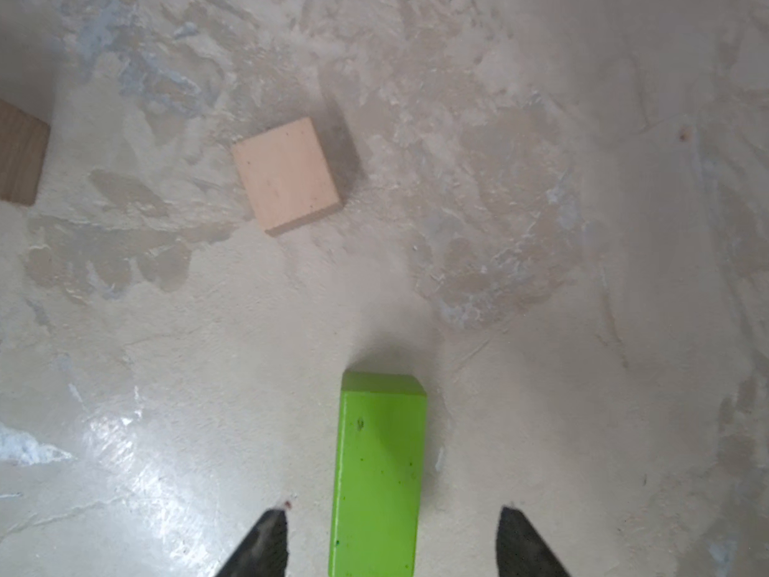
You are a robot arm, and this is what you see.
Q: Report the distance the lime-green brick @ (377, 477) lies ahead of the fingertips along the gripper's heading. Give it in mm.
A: approx. 41 millimetres
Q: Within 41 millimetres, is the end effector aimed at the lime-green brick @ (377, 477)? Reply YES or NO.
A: YES
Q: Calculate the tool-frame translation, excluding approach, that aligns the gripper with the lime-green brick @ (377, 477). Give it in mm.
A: left 4 millimetres, then down 27 millimetres
